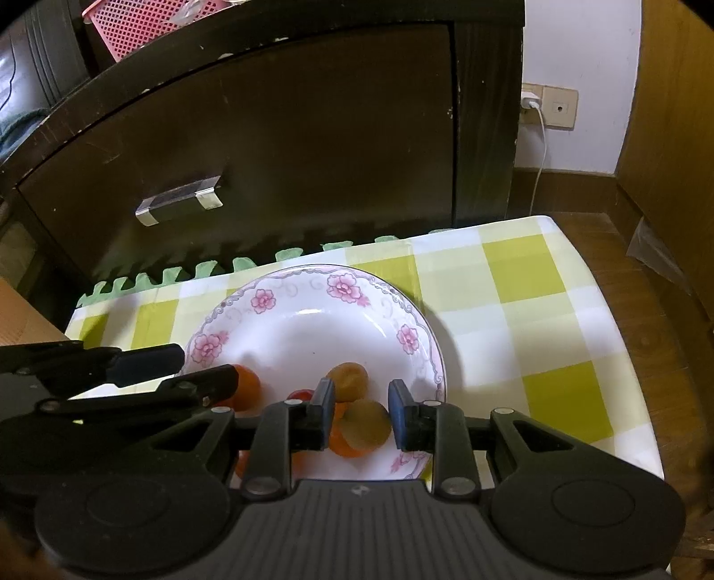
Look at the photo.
Checking: how far is the checked cloth @ x=527, y=267 from my camera right now? Roughly is fine. Answer: 23 cm
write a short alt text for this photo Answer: a black gripper reaches over round fruit on a table beside a dark wooden cabinet.
What distance is the yellow-brown tomato @ x=368, y=423 from the camera at? Roughly is fine. Answer: 17 cm
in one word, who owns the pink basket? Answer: can't tell from a photo
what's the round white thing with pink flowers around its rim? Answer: a plate
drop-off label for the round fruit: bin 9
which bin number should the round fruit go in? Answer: the round fruit should go in bin 9.
